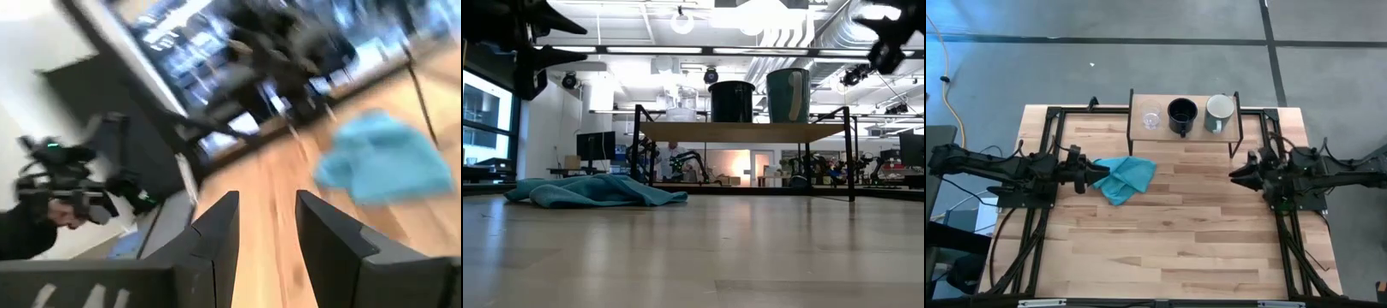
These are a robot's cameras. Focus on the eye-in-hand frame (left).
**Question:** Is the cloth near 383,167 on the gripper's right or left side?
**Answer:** I'd say right.

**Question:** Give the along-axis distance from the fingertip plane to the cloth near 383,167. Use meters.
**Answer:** 0.318 meters along the approach axis.

